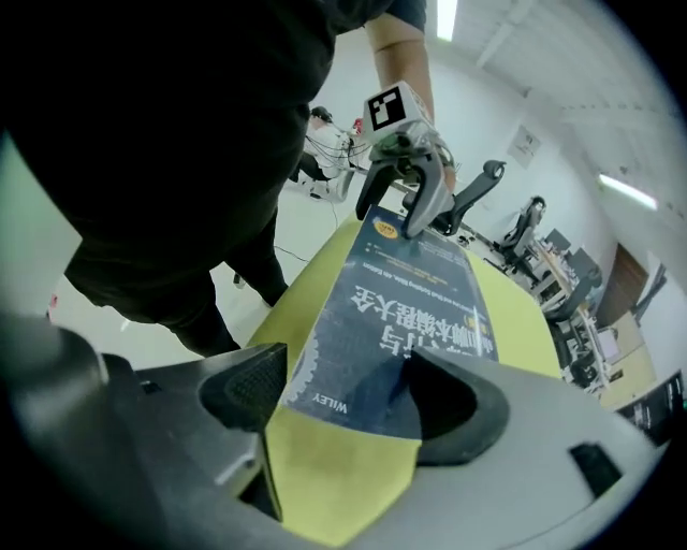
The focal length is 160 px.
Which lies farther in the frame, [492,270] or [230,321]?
[230,321]

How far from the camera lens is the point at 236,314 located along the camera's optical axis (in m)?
0.808

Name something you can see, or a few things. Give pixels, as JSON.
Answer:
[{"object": "book", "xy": [413, 313]}]

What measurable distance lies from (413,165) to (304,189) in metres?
1.983

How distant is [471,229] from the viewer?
2658 millimetres

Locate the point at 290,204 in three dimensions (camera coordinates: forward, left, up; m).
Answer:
(1.606, 0.577, 0.685)

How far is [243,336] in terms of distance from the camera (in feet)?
2.448

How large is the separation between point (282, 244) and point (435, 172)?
124.2 cm

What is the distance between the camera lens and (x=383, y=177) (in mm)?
224

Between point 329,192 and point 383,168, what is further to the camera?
point 329,192

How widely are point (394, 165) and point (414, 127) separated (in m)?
0.061

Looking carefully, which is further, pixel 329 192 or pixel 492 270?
pixel 329 192

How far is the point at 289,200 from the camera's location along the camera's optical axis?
5.414 feet

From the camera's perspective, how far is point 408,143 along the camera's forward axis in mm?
166

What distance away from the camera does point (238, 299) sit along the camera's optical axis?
85.8 centimetres

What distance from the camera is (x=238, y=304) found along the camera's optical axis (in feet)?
2.759

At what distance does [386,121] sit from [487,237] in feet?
12.347

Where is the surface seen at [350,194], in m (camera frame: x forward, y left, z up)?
(2.139, -0.082, 1.034)
